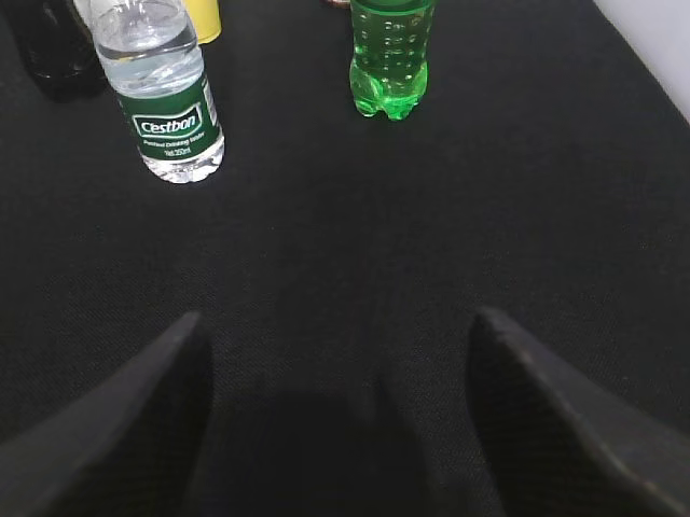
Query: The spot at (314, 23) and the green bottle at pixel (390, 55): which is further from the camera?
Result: spot at (314, 23)
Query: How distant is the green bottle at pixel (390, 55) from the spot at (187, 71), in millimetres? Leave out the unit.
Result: 135
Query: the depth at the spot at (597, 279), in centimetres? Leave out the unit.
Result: 31
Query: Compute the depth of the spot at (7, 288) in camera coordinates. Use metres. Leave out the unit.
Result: 0.30
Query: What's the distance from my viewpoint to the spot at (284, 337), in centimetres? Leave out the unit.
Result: 28
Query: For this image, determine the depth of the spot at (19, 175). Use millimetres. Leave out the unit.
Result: 357
